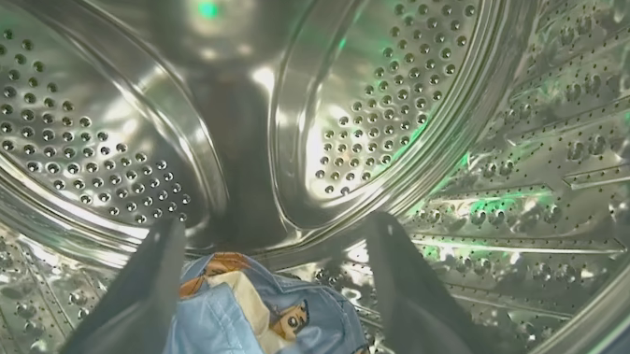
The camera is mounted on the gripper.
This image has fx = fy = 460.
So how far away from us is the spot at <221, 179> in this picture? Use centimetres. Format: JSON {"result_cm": 41}
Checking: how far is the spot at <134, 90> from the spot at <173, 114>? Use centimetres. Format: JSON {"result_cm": 4}
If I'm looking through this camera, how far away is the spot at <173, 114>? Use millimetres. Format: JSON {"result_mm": 374}
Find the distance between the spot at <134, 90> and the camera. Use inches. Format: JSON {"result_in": 14}
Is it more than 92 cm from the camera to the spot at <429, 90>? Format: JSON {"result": false}
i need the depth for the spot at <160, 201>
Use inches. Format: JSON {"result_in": 16}
